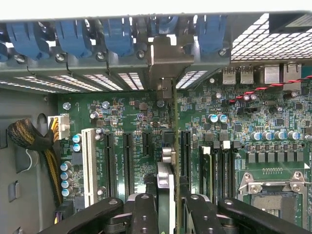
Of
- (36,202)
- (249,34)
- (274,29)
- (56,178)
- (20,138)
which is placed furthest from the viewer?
(56,178)

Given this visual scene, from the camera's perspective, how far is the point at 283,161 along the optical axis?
20.5 centimetres

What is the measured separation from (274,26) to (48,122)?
0.618ft

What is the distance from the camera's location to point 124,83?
0.14 metres

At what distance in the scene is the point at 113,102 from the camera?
204 millimetres

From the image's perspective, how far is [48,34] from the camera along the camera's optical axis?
0.297 feet

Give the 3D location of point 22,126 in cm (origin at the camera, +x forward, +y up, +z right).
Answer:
(13.9, -0.5, -9.7)

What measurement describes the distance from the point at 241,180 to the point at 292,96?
103 millimetres

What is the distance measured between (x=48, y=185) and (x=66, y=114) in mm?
75

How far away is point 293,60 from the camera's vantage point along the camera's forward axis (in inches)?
6.56

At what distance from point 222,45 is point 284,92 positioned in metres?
0.16

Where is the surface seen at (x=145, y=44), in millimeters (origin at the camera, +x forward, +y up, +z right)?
(93, 37, -5)

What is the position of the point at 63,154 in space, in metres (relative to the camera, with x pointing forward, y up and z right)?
(0.205, -0.037, -0.099)

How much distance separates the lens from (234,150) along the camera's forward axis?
198 millimetres

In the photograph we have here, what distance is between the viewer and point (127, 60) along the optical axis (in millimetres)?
95

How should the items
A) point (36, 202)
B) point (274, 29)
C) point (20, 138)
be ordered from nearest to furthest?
1. point (274, 29)
2. point (20, 138)
3. point (36, 202)

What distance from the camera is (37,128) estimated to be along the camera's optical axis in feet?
0.60

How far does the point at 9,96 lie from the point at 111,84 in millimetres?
78

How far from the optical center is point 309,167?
0.21 m

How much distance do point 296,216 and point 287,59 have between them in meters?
0.17

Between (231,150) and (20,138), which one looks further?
(231,150)

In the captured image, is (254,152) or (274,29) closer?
(274,29)
